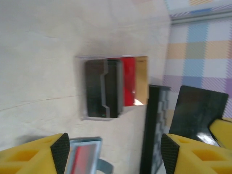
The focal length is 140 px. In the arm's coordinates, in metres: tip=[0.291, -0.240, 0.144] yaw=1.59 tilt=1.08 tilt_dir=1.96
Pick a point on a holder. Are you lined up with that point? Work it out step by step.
Holder: at (85, 159)
Going straight down, the gripper lands at: (15, 113)
Error right in the picture ≈ 0.096 m
Error up in the picture ≈ -0.109 m
Picture right, in the arm's axes = (cos(yaw), sin(yaw)) = (cos(1.59), sin(1.59)) = (-0.019, 1.000)
Picture up, in the arm's axes = (-sin(yaw), cos(yaw)) = (-1.000, -0.019)
Move = error right · picture right + error up · picture up = 0.096 · (-0.019, 1.000) + (-0.109) · (-1.000, -0.019) = (0.107, 0.098) m
Target = tip + move = (0.291, -0.240) + (0.107, 0.098) = (0.398, -0.142) m
Distance to move = √(0.107² + 0.098²) = 0.145 m
Lined up (within 0.02 m)? 0.145 ≥ 0.02, so no
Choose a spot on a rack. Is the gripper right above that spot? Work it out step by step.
Rack: at (108, 87)
Going straight down, the gripper lands at: (15, 113)
Error right in the picture ≈ 0.108 m
Error up in the picture ≈ 0.019 m
Picture right, in the arm's axes = (cos(yaw), sin(yaw)) = (cos(1.59), sin(1.59)) = (-0.019, 1.000)
Picture up, in the arm's axes = (-sin(yaw), cos(yaw)) = (-1.000, -0.019)
Move = error right · picture right + error up · picture up = 0.108 · (-0.019, 1.000) + 0.019 · (-1.000, -0.019) = (-0.021, 0.108) m
Target = tip + move = (0.291, -0.240) + (-0.021, 0.108) = (0.270, -0.132) m
Distance to move = √((-0.021)² + 0.108²) = 0.110 m
Lined up (within 0.02 m)? 0.110 ≥ 0.02, so no
